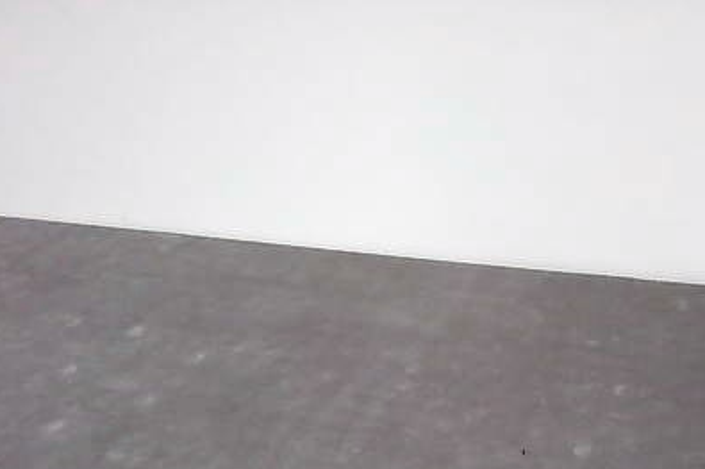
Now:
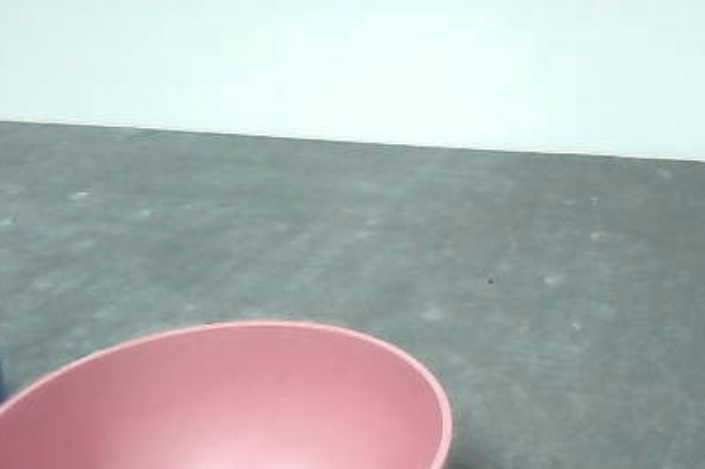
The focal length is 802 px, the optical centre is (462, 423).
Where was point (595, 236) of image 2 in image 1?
[618, 390]
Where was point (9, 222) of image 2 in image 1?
[75, 368]
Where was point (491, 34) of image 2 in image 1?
[518, 166]
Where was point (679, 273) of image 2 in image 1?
[696, 443]
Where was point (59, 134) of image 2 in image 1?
[106, 242]
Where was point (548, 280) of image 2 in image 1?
[577, 451]
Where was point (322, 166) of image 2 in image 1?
[358, 290]
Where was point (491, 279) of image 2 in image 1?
[524, 449]
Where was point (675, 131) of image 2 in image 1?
[692, 256]
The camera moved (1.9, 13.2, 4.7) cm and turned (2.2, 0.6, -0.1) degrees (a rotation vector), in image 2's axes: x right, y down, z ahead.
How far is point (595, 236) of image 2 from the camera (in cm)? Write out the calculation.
Match in image 1: (618, 390)
Lens distortion: small
With the camera's turn undone = (618, 390) rotated by (-2.2, -0.6, 0.1) degrees = (609, 421)
Parallax in y = 421 − 236 = 185 px
Pixels from centre = 421 − 423 = -2 px
Depth = (focal length × move down − pixels from centre × move ahead) ÷ parallax = (802 × 13.2 − (-2) × 4.7) ÷ 185 = (10586.4 − (-9.4)) ÷ 185 = 10595.8 ÷ 185 = 57.3 cm
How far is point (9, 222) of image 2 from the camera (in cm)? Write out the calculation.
Match in image 1: (75, 368)
Lens distortion: small
With the camera's turn undone = (75, 368) rotated by (-2.2, -0.6, 0.1) degrees = (65, 398)
Parallax in y = 398 − 222 = 176 px
Pixels from centre = 398 − 423 = -25 px
Depth = (focal length × move down − pixels from centre × move ahead) ÷ parallax = (802 × 13.2 − (-25) × 4.7) ÷ 176 = (10586.4 − (-117.5)) ÷ 176 = 10703.9 ÷ 176 = 60.8 cm
